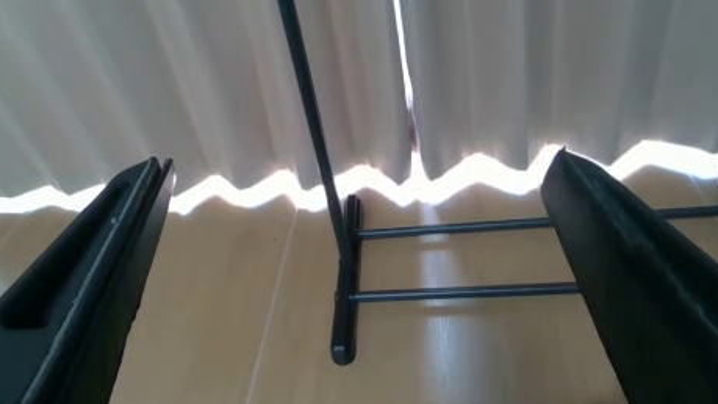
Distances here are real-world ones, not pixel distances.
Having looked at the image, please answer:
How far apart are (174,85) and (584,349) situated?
3.139 ft

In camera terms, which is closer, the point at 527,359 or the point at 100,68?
the point at 527,359

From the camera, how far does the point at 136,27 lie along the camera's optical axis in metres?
1.02

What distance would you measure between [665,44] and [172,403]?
3.612 ft

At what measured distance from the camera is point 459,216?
113.1 cm

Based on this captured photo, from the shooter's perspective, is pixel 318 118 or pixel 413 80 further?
pixel 413 80

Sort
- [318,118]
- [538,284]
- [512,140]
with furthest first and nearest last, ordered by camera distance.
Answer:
[512,140] > [538,284] > [318,118]

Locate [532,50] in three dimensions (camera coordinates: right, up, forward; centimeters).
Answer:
(32.0, 28.2, 98.0)

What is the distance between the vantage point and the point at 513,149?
113.3 centimetres

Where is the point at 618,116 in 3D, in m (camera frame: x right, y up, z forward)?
(0.509, 0.169, 1.055)

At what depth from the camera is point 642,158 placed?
1.13m

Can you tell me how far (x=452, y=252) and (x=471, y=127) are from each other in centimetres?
27.6

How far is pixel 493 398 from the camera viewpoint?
0.83 metres

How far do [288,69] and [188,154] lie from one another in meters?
0.39

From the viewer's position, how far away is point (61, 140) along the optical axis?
4.117 ft

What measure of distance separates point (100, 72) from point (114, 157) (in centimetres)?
25.2

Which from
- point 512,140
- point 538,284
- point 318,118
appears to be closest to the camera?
point 318,118

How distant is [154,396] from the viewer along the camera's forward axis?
935mm

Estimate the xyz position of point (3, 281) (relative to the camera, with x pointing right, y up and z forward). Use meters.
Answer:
(-0.890, -0.198, 1.229)

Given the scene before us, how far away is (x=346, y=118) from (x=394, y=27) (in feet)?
0.80

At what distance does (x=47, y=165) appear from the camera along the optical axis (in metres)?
1.32

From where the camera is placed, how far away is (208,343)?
100.0cm
